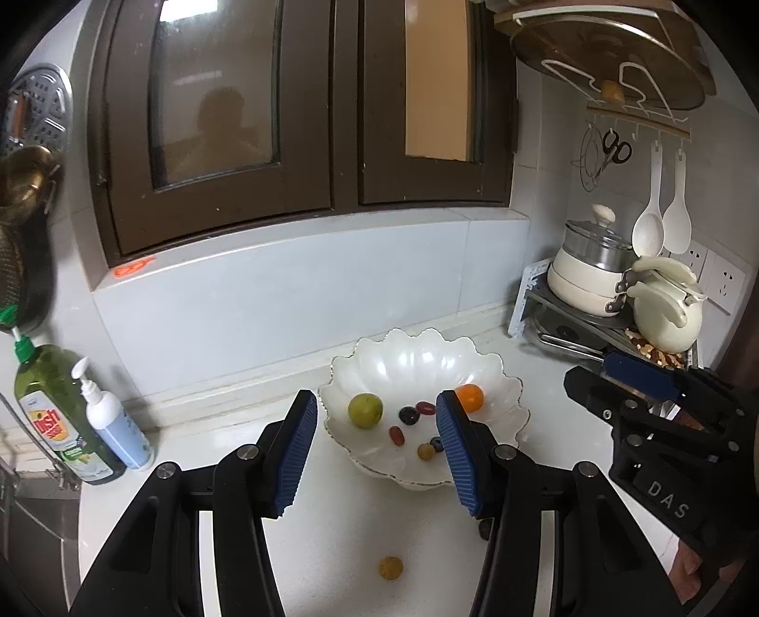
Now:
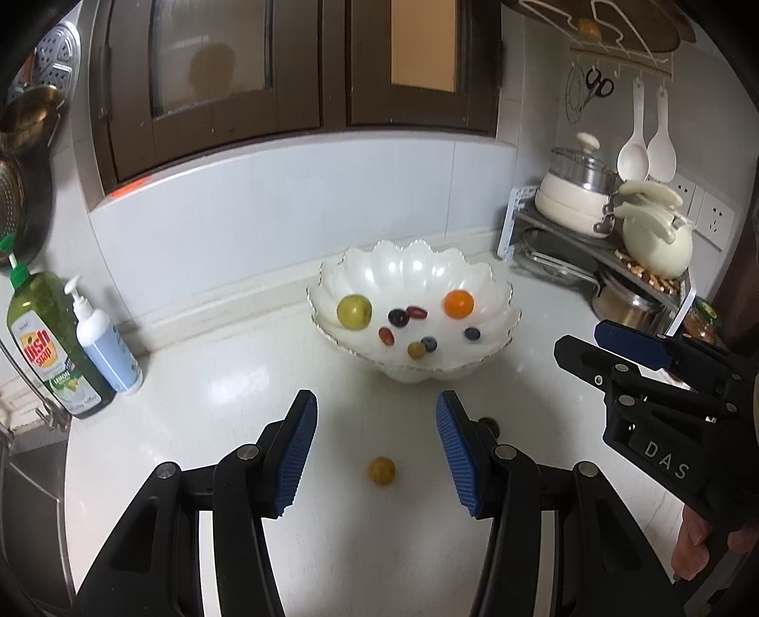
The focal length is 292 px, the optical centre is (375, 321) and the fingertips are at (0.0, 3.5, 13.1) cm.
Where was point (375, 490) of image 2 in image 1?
[384, 582]
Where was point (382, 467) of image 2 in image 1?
[391, 567]
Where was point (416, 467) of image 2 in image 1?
[422, 564]
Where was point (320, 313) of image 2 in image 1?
[332, 415]
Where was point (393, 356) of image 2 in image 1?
[402, 458]
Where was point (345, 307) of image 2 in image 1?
[356, 407]
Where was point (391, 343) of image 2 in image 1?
[401, 443]
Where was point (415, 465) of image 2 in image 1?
[422, 563]
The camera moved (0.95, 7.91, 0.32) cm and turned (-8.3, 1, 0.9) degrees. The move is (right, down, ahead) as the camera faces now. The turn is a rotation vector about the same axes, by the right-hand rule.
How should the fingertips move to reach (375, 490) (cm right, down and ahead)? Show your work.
Match in image 1: (384, 582)
Lens distortion: too large to triangulate
Depth ≈ 24.9 cm
Right of the camera ≈ 0.0 cm
Down from the camera ≈ 16.3 cm
From the fingertips = (right, down, depth) - fingertips = (0.0, 16.3, 24.9) - (0.0, 3.5, 13.1) = (0.0, 12.8, 11.8) cm
Is that point where the fingertips would close? no
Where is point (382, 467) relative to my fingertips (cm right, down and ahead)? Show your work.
Match in image 1: (391, 567)
Lens distortion: too large to triangulate
Depth ≈ 24.9 cm
Right of the camera ≈ 0.6 cm
Down from the camera ≈ 13.6 cm
From the fingertips = (right, down, depth) - fingertips = (0.6, 13.6, 24.9) - (0.0, 3.5, 13.1) = (0.6, 10.1, 11.8) cm
Is that point where the fingertips would close? no
